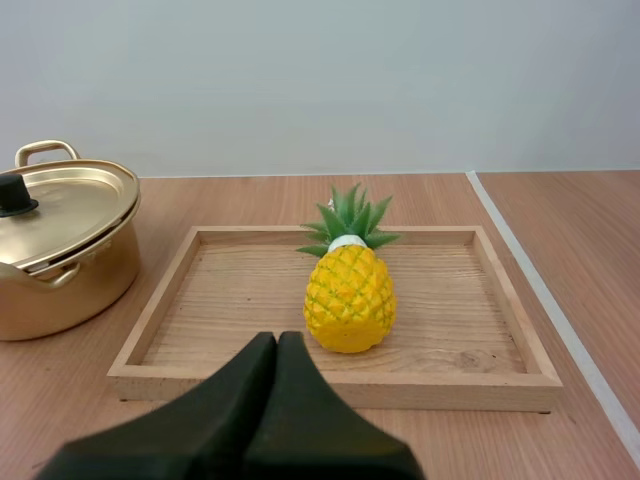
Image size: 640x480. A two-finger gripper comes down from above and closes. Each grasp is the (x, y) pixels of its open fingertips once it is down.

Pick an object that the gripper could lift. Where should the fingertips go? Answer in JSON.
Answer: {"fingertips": [[289, 304], [410, 306]]}

